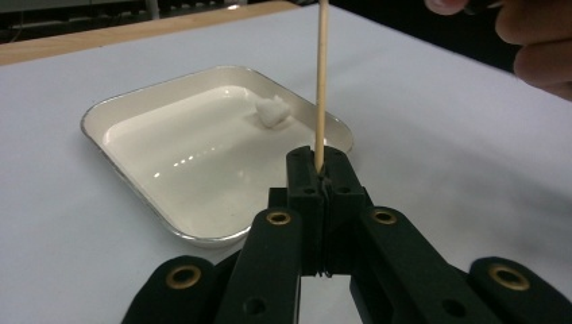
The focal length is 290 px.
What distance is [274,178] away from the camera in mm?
202

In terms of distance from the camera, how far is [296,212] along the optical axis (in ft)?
0.243

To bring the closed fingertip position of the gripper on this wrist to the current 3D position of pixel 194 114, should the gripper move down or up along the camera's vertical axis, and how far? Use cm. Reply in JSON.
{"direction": "up", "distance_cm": 4.8}

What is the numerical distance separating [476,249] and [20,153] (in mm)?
300

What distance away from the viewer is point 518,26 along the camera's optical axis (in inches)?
4.53

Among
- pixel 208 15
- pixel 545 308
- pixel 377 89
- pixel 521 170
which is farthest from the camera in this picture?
pixel 208 15

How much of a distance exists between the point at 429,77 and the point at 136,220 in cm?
35.6

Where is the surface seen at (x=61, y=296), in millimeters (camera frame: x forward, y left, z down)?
(133, 103, 61)

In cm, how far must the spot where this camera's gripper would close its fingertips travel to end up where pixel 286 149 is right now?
11.5

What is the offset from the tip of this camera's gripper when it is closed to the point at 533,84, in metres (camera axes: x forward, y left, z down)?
(0.009, -0.095, -0.040)

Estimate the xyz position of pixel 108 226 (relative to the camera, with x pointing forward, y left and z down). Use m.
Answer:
(0.161, 0.098, 0.035)

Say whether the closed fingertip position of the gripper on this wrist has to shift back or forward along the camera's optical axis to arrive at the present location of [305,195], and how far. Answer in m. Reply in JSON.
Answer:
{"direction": "back", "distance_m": 0.036}

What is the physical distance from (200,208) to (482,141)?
10.29 inches

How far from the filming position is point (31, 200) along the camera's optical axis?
16.6cm

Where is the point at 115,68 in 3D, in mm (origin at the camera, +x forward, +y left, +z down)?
(282, 165, -91)

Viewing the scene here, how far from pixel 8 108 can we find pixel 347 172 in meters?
0.267

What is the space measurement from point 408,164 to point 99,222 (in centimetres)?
21.8

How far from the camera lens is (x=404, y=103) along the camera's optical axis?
30.7 cm

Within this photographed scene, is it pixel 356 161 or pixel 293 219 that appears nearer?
pixel 293 219

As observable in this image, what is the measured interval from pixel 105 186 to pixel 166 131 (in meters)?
0.061

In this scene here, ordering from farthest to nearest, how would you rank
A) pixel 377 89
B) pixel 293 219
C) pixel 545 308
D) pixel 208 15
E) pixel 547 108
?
pixel 208 15
pixel 547 108
pixel 377 89
pixel 293 219
pixel 545 308

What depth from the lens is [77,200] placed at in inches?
6.70

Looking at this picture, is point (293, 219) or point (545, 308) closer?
point (545, 308)

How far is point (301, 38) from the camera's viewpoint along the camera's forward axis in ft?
1.298

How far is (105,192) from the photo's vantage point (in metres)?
0.177

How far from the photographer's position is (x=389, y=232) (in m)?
0.066

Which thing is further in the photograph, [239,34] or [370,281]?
[239,34]
